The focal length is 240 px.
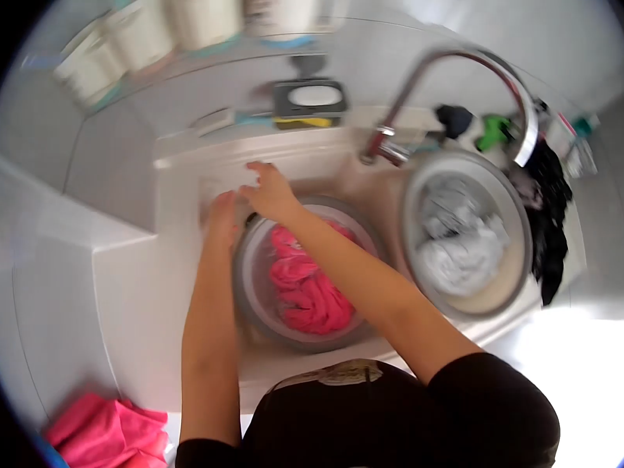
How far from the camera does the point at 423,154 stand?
461 millimetres

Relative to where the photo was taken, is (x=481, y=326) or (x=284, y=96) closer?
(x=284, y=96)

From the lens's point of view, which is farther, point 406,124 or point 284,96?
point 406,124

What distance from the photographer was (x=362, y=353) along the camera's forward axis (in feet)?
1.56

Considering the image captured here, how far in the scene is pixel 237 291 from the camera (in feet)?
1.76

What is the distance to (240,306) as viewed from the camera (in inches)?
20.58

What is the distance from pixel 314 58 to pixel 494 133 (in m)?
0.57

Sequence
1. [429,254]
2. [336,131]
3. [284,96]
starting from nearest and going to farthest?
1. [284,96]
2. [429,254]
3. [336,131]

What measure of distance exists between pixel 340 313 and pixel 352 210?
30.2 centimetres

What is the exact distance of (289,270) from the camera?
596mm

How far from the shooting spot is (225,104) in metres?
0.41

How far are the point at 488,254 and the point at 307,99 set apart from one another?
0.50m

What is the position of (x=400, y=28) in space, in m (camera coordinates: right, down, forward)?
(0.149, -0.379, 0.293)

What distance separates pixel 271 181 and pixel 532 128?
370 millimetres

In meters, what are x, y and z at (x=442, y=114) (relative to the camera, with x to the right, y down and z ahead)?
(0.341, -0.325, 0.513)

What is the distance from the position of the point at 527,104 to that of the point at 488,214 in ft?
1.25

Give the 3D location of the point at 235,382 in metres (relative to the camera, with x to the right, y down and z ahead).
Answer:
(-0.116, 0.212, 0.284)

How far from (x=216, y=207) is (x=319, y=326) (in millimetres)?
371

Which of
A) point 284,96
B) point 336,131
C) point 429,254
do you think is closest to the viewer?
point 284,96

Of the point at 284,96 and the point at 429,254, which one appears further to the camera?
the point at 429,254

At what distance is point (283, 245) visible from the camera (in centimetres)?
61.6

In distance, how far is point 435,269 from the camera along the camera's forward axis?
426 mm

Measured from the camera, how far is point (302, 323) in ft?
1.87
